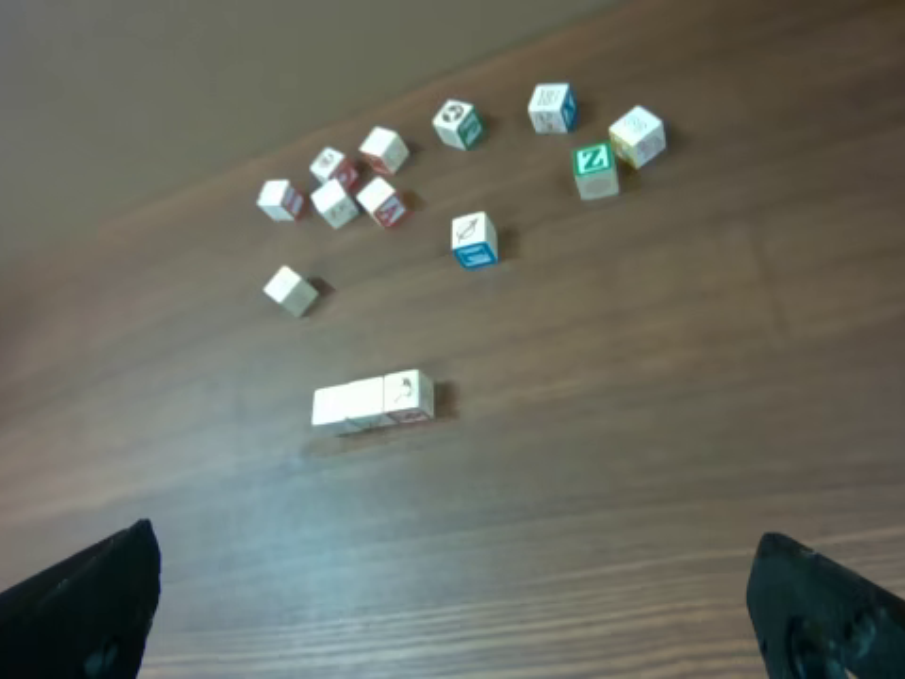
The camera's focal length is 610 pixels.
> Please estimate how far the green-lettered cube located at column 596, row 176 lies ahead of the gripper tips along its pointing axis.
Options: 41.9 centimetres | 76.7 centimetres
41.9 centimetres
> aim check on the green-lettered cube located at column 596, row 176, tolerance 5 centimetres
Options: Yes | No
No
